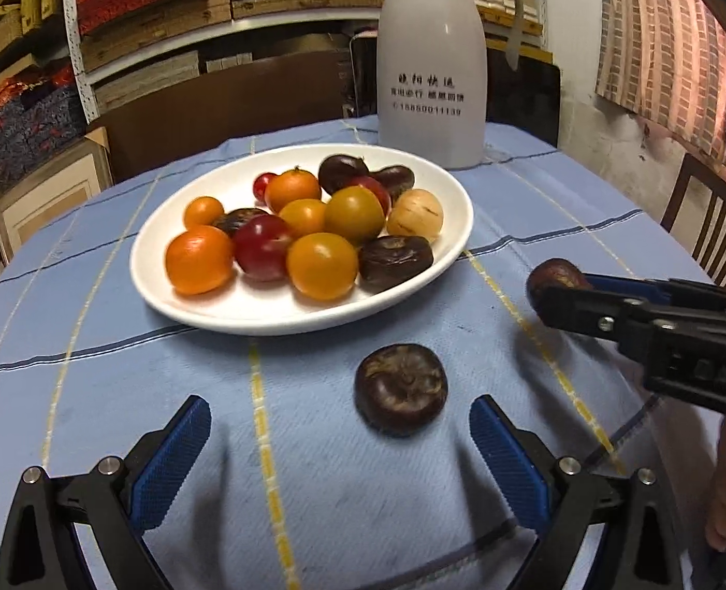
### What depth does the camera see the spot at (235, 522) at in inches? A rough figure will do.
4 inches

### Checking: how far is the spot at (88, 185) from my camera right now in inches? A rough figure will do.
29 inches

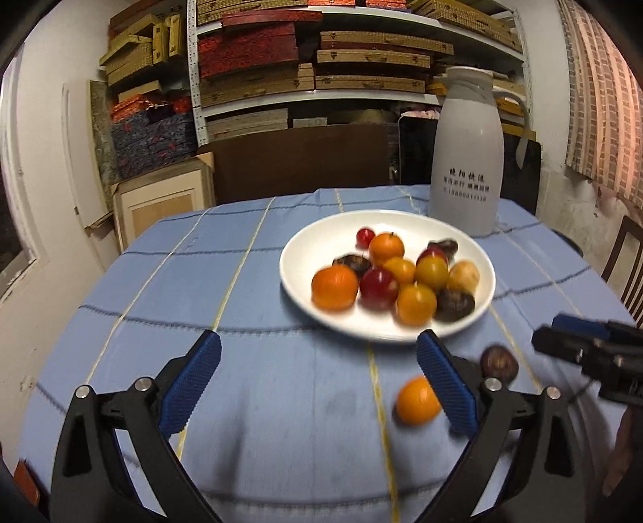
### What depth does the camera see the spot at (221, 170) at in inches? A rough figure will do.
41 inches

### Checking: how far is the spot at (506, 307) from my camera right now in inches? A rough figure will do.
9 inches

